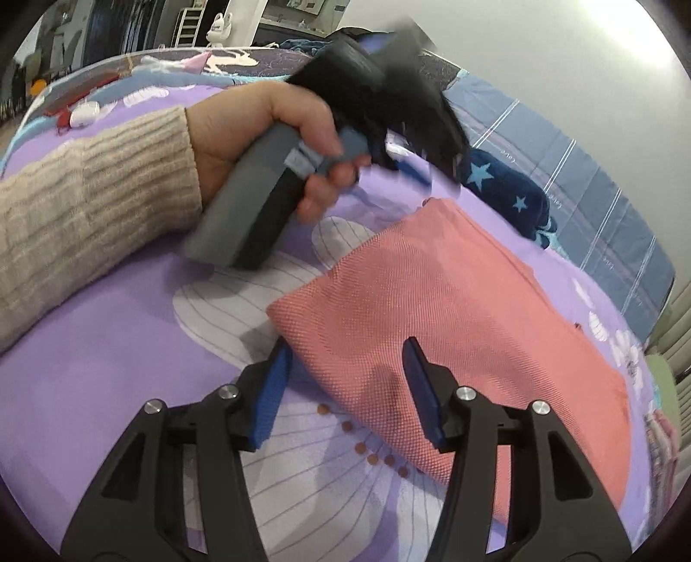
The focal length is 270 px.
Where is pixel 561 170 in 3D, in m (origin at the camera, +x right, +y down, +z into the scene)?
(0.851, -0.412, 0.733)

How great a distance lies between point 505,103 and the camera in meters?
0.81

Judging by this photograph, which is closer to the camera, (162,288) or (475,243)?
(162,288)

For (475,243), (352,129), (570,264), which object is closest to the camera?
(352,129)

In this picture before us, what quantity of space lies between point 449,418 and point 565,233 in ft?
3.43

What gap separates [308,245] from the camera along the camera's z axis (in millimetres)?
171

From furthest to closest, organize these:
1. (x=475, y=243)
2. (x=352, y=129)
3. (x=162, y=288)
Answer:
(x=475, y=243) → (x=352, y=129) → (x=162, y=288)

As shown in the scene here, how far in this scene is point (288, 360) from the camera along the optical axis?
4.47 inches

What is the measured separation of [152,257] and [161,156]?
0.187 feet

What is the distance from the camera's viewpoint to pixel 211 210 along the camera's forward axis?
10.7 cm

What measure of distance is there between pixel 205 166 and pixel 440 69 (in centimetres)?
130.3

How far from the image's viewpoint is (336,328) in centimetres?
12.7

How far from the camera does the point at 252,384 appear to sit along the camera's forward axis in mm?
82

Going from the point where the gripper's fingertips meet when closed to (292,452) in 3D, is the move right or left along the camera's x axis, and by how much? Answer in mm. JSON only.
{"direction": "left", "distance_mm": 24}

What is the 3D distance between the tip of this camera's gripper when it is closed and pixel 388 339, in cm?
2.2

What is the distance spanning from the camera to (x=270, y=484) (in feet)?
0.26

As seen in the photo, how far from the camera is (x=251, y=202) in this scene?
0.375 ft

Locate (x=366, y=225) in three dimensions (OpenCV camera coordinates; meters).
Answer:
(0.016, -0.039, 0.210)

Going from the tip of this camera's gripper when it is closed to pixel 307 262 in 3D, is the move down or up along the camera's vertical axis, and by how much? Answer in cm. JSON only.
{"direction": "up", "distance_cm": 4.4}

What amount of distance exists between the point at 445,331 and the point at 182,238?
0.550 ft

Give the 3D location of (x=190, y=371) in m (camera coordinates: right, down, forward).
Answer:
(-0.066, 0.041, 0.094)

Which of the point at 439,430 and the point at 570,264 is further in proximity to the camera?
the point at 570,264

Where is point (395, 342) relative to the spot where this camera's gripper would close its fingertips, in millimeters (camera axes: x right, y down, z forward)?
(25, -1, 6)

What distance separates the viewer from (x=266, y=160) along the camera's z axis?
0.12m

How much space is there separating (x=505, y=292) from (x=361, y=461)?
7.42 inches

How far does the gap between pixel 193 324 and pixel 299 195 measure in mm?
83

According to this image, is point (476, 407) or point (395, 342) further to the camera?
point (395, 342)
